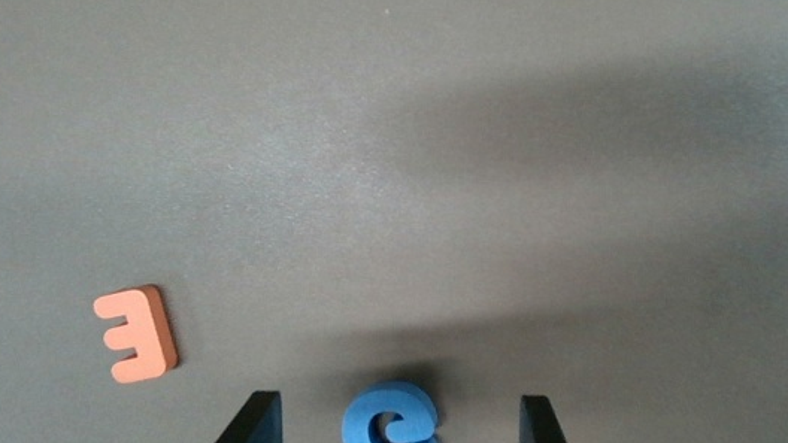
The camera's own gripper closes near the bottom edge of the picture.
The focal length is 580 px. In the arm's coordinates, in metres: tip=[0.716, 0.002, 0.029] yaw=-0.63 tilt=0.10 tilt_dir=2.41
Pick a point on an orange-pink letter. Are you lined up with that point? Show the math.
Orange-pink letter: pixel (144, 333)
Spot straight below the gripper: (411, 400)
Gap right in the image ≈ -0.093 m
Gap up in the image ≈ 0.022 m
Image right, in the arm's axes = (cos(yaw), sin(yaw)) = (cos(-0.63), sin(-0.63)) = (0.808, -0.589)
Image up, in the arm's axes = (-sin(yaw), cos(yaw)) = (0.589, 0.808)
Move = gap right × image right + gap up × image up = -0.093 × (0.808, -0.589) + 0.022 × (0.589, 0.808) = (-0.062, 0.073) m
Target = tip + move = (0.716, 0.002) + (-0.062, 0.073) = (0.654, 0.075) m
Length of the move = √((-0.062)² + 0.073²) = 0.096 m
Lined up (within 0.02 m)? 0.096 ≥ 0.02, so no
